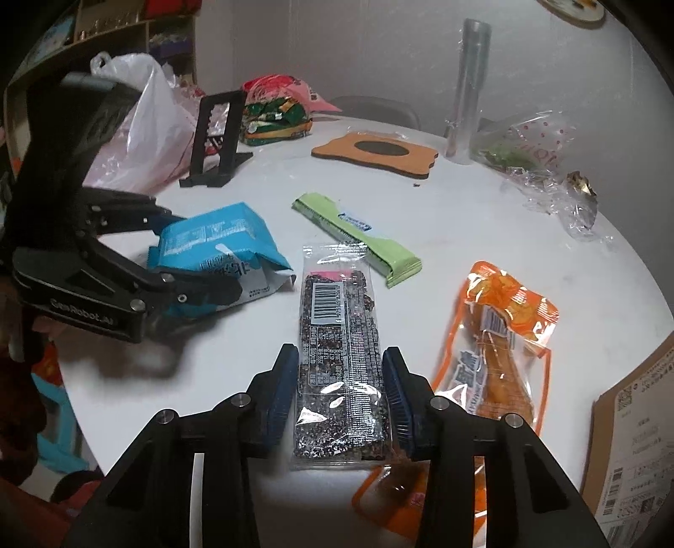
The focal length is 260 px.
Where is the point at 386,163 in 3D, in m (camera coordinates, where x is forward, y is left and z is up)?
(0.337, -0.072, 0.177)

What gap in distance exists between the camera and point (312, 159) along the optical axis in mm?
358

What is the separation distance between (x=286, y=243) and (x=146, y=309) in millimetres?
133

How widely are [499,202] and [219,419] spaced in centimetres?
39.3

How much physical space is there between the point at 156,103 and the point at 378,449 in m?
0.420

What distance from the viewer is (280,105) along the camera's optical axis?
15.13 inches

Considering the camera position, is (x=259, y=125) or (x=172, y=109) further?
(x=259, y=125)

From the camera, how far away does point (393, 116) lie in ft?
2.448

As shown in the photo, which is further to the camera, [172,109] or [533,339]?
[172,109]

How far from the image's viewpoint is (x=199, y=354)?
13.4 centimetres

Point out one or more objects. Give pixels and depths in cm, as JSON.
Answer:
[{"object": "dark seed-bar packet", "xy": [337, 354], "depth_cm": 12.3}, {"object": "orange pouch", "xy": [496, 346], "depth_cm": 12.6}, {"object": "green wafer bar", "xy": [357, 235], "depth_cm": 19.7}]

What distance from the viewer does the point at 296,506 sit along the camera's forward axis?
83 millimetres

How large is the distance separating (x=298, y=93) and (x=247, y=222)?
57.7 cm

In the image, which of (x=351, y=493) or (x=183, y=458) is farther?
(x=351, y=493)

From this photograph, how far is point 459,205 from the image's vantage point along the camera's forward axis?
0.906 feet

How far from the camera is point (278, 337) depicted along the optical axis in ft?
0.480

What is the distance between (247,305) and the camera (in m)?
0.162

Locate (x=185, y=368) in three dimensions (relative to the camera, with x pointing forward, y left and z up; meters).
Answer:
(0.127, 0.087, -0.047)
